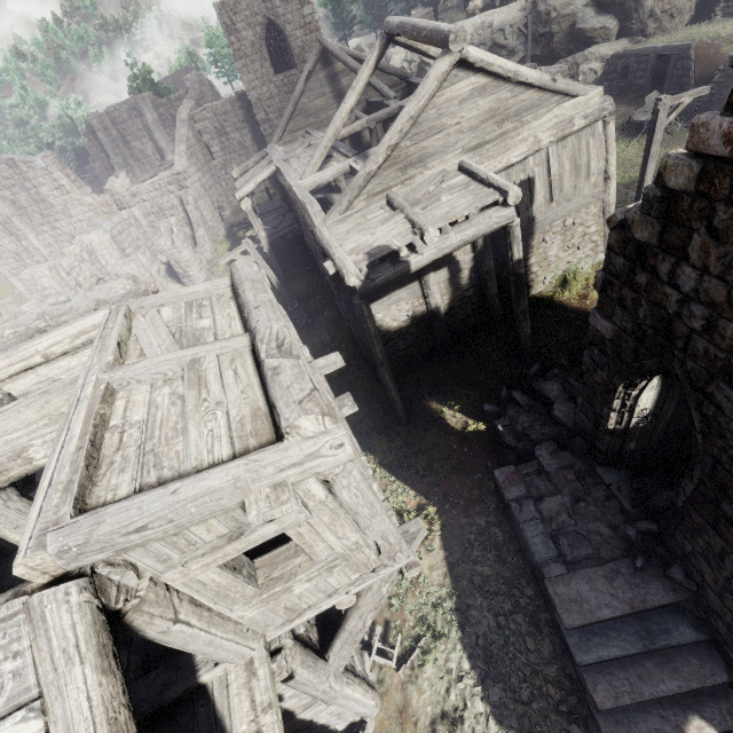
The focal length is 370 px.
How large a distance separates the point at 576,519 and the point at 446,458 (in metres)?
3.66

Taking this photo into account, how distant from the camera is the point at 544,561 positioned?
25.2 ft

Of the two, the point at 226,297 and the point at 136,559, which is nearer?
the point at 136,559

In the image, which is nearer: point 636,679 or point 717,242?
point 717,242

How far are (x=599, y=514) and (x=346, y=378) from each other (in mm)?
9455

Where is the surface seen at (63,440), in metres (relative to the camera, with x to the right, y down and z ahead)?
(-2.99, 0.73, 3.62)

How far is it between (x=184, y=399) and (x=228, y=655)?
298cm

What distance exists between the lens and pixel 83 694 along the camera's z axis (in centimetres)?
241

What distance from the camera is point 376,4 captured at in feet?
176

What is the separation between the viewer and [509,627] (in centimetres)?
809

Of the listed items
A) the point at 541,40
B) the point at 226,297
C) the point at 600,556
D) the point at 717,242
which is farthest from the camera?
the point at 541,40

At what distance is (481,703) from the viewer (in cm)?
745

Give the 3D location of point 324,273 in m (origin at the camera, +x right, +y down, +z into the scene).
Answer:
(-1.81, -4.04, 15.86)

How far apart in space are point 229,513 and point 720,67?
28897 mm

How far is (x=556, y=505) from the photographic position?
332 inches

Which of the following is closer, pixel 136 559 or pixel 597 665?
pixel 136 559

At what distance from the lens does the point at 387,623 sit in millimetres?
8961

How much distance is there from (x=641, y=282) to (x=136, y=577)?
742cm

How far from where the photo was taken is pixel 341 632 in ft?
19.1

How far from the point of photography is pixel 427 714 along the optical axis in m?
7.65

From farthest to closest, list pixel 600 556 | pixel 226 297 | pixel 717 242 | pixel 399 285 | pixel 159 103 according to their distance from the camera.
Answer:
1. pixel 159 103
2. pixel 399 285
3. pixel 600 556
4. pixel 226 297
5. pixel 717 242

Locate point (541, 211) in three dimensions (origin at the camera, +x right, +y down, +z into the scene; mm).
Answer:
(5737, -5098, 12039)

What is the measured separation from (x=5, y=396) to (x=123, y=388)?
331 cm
